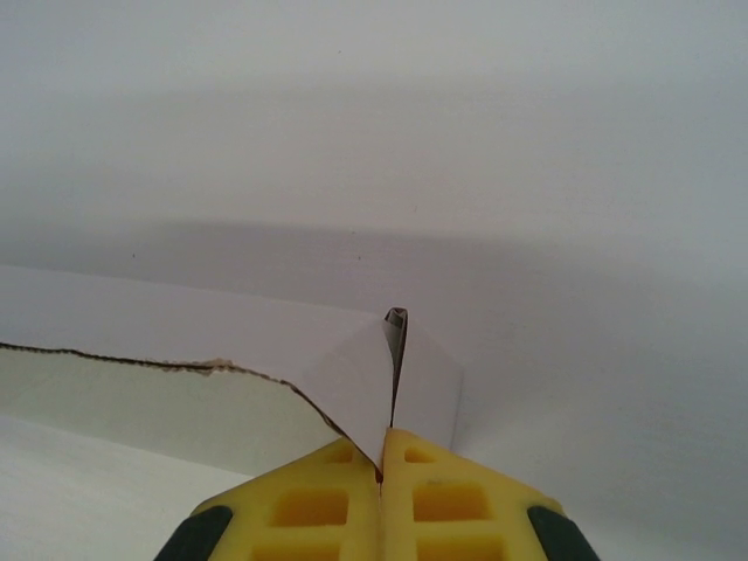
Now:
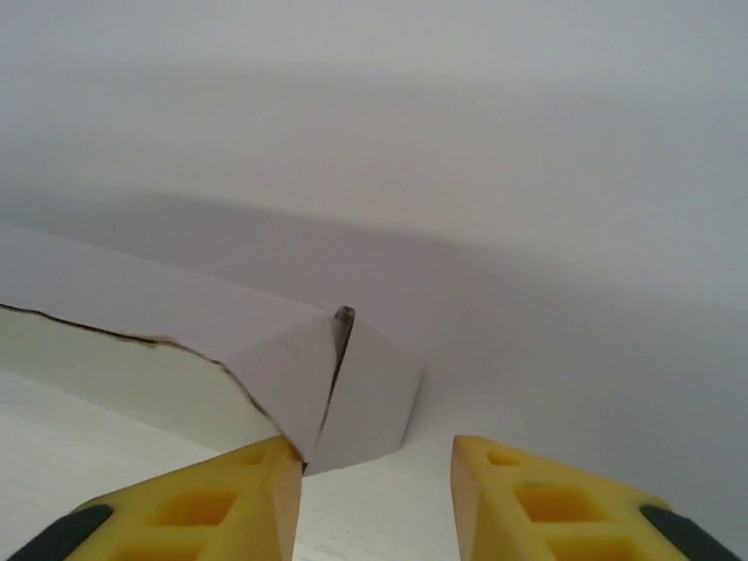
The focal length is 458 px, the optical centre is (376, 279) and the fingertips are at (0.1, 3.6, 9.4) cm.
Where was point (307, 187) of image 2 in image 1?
[327, 196]
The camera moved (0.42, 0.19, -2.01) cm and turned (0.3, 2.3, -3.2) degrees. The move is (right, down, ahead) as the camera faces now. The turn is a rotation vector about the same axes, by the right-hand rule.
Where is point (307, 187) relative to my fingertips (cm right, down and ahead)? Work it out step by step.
In image 1: (327, 196)
Lens distortion: small
Corrected for the turn = (327, 196) rotated by (-0.3, -2.3, 3.2) degrees = (313, 195)
Shift in y = 195 - 187 = 8 px, too small to triangulate
Estimated depth ≈ 24.5 cm
Right of the camera = (x - centre x) · depth / focal length = (307 - 376) · 24.5 / 458 = -3.7 cm
Down from the camera = (y - centre y) · depth / focal length = (187 - 279) · 24.5 / 458 = -4.9 cm
Offset = (right, down, depth) - fingertips = (-3.7, -4.9, 24.5) - (0.1, 3.6, 9.4) = (-3.8, -8.5, 15.1) cm
Would closing now pinch that exact spot? no
